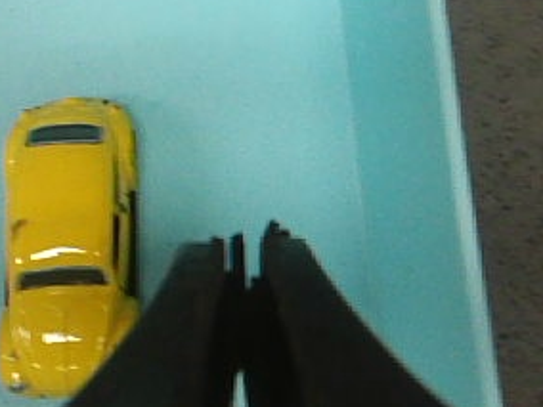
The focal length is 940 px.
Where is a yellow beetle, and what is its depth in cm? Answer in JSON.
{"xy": [71, 148], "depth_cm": 32.1}
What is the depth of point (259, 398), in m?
0.11
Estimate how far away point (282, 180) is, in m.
0.36
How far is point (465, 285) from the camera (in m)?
0.25
